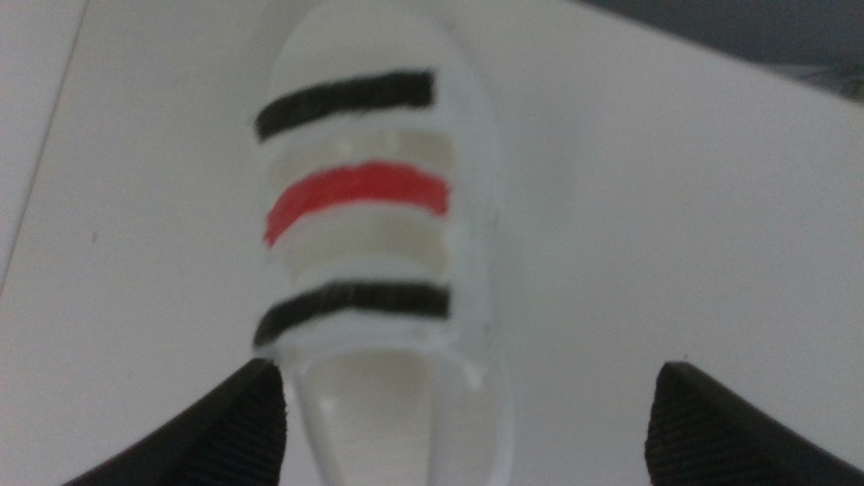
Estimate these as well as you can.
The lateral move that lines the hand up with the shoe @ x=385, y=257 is 0.016 m left.
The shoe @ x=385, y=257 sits 0.131 m from the camera.
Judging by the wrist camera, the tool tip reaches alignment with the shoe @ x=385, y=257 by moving up.
